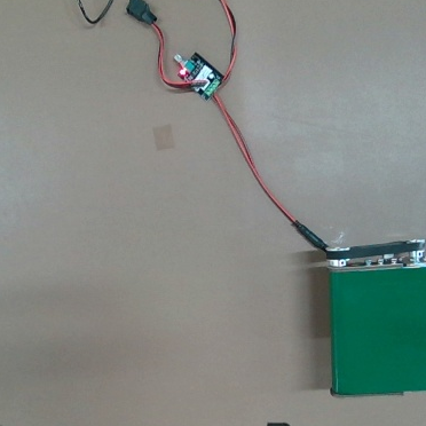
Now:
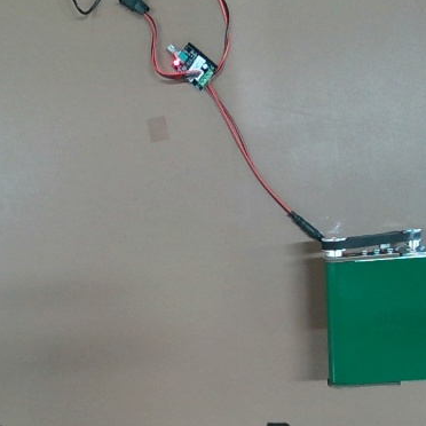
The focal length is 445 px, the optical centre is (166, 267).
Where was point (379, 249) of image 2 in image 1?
[383, 259]
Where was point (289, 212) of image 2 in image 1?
[293, 221]
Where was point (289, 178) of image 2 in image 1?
[293, 187]
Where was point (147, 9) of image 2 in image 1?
[154, 19]
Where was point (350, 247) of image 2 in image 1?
[354, 257]
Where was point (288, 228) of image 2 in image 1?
[292, 237]
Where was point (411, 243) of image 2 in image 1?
[415, 253]
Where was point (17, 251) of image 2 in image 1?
[22, 257]
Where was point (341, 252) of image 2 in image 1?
[345, 262]
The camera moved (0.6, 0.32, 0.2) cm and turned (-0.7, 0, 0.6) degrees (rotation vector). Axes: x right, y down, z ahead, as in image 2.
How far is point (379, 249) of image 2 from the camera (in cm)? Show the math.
In image 1: (383, 259)
Lens distortion: small
Corrected for the turn = (383, 259) rotated by (0.7, 0, -0.6) degrees = (383, 251)
Parallax in x = 383 - 379 = 4 px, too small to triangulate
Depth by eye ≈ 51.7 cm
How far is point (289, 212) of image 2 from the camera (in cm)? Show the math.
In image 1: (293, 221)
Lens distortion: small
Corrected for the turn = (293, 221) rotated by (0.7, 0, -0.6) degrees = (293, 214)
Parallax in x = 293 - 289 = 4 px, too small to triangulate
Depth by eye ≈ 56.6 cm
